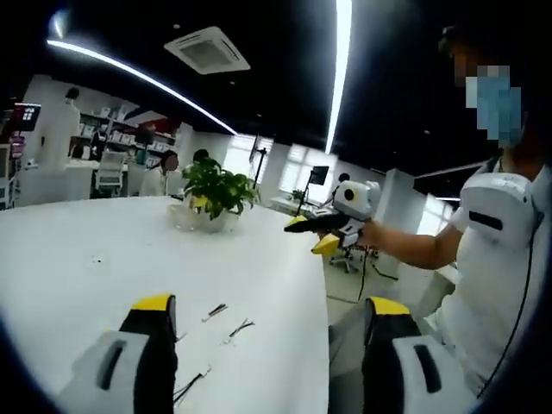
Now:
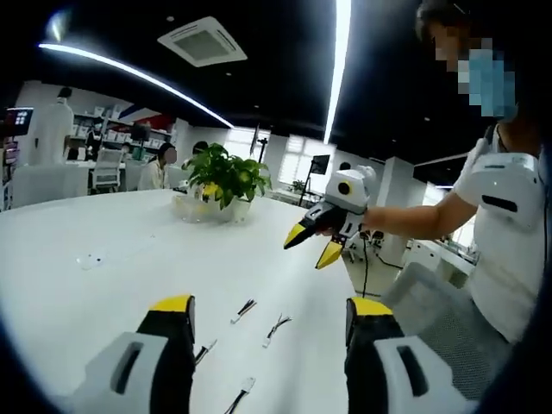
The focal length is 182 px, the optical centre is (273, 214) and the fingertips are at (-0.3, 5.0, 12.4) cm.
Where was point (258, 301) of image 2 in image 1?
[229, 305]
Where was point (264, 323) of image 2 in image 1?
[230, 325]
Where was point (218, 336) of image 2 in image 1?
[188, 330]
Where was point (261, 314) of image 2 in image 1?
[230, 317]
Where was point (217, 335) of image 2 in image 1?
[187, 330]
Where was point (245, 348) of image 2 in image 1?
[209, 342]
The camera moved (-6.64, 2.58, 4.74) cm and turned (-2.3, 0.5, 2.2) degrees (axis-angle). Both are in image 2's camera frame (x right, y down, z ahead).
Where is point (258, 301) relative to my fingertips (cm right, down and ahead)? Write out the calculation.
Match in image 1: (229, 305)
Lens distortion: too large to triangulate
Estimated depth ≈ 33.5 cm
Right of the camera ≈ -3.0 cm
Down from the camera ≈ 17.5 cm
From the fingertips = (right, down, depth) − fingertips = (-3.0, 17.5, 33.5) − (-0.3, 5.0, 12.4) = (-2.7, 12.5, 21.1) cm
Between the fingers? no
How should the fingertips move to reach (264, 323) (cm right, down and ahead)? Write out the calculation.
Match in image 1: (230, 325)
Lens distortion: too large to triangulate
Estimated depth ≈ 27.5 cm
Right of the camera ≈ -1.6 cm
Down from the camera ≈ 19.0 cm
From the fingertips = (right, down, depth) − fingertips = (-1.6, 19.0, 27.5) − (-0.3, 5.0, 12.4) = (-1.3, 14.0, 15.1) cm
Between the fingers? no
